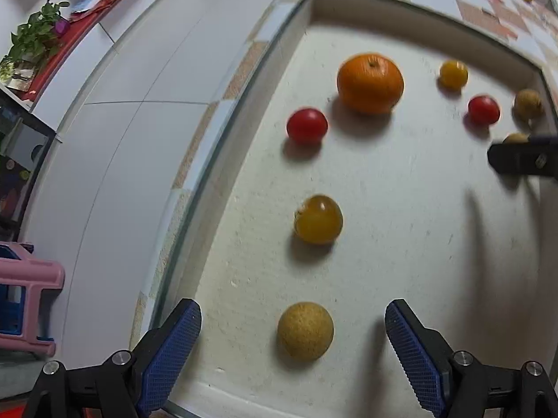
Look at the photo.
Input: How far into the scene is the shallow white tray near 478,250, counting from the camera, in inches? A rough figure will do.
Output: 5
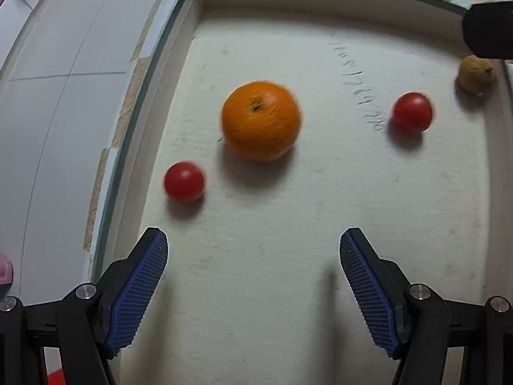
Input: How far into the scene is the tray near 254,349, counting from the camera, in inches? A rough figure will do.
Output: 5
